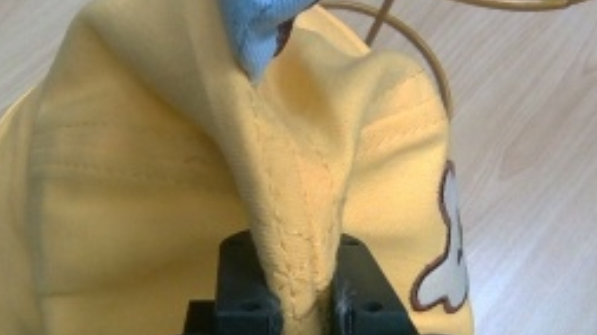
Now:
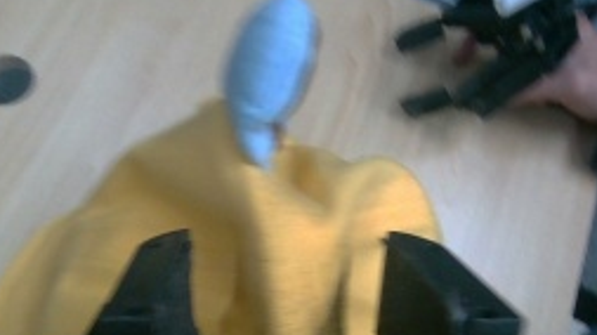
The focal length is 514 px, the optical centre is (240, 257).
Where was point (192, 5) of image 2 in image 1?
out of view
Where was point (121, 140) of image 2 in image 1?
out of view
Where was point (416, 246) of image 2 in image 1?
on the gripper
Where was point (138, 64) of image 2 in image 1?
out of view
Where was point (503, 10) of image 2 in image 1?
out of view
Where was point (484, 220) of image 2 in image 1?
out of view
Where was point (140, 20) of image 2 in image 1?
out of view
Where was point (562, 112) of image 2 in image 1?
out of view
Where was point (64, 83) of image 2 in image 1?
out of view
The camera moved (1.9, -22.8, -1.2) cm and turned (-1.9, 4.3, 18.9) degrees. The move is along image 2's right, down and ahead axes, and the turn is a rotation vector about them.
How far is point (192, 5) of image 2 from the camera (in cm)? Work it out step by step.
Same point in image 1: out of view, so can't triangulate
Estimated depth ≈ 47.2 cm
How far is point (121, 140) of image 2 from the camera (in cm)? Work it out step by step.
Same point in image 1: out of view, so can't triangulate
Estimated depth ≈ 42.7 cm
